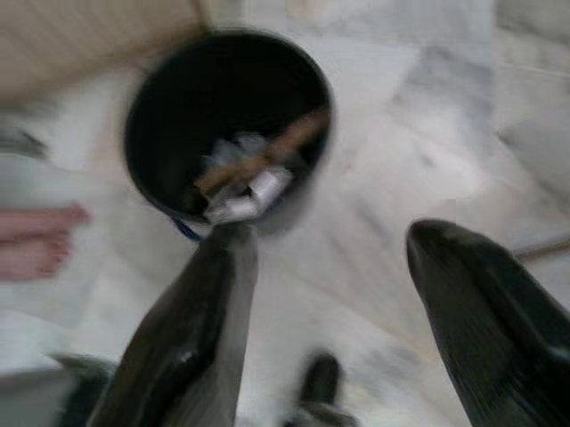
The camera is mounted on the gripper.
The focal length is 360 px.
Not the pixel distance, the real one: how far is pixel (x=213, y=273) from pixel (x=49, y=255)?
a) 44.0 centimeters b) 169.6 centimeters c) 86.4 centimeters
c) 86.4 centimeters
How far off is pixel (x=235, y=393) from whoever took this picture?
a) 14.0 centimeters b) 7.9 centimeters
b) 7.9 centimeters
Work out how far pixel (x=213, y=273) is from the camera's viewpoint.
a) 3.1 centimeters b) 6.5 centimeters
b) 6.5 centimeters
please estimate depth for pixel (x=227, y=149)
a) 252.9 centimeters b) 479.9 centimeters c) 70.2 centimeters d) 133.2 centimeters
c) 70.2 centimeters
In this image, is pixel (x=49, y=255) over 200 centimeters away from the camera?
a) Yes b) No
b) No
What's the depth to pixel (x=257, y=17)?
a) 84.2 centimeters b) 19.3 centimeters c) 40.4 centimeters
a) 84.2 centimeters
